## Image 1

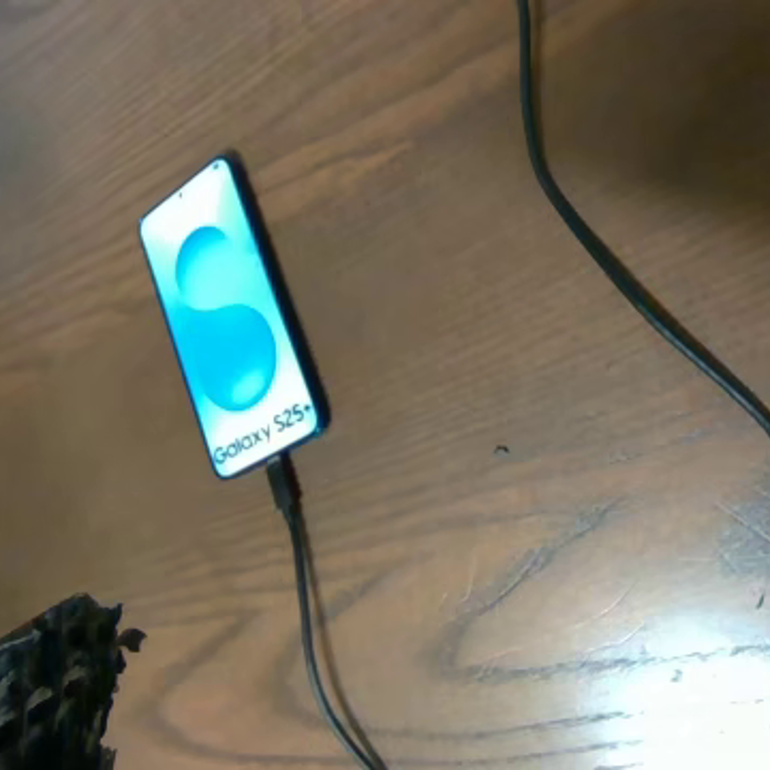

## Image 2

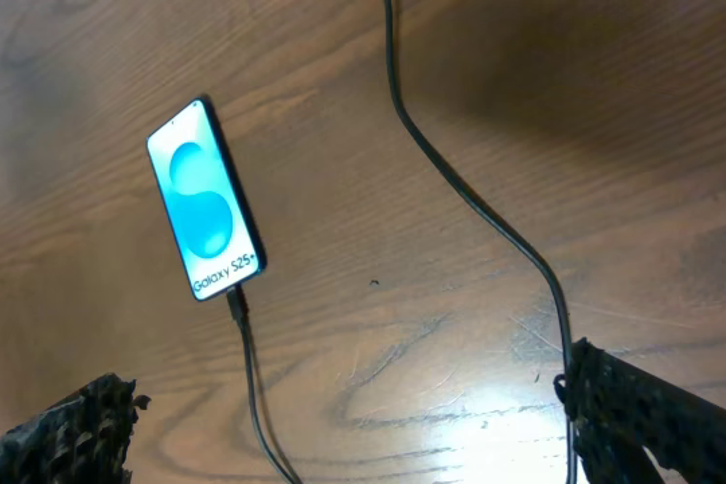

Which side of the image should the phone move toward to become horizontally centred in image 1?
right

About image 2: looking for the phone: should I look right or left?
left

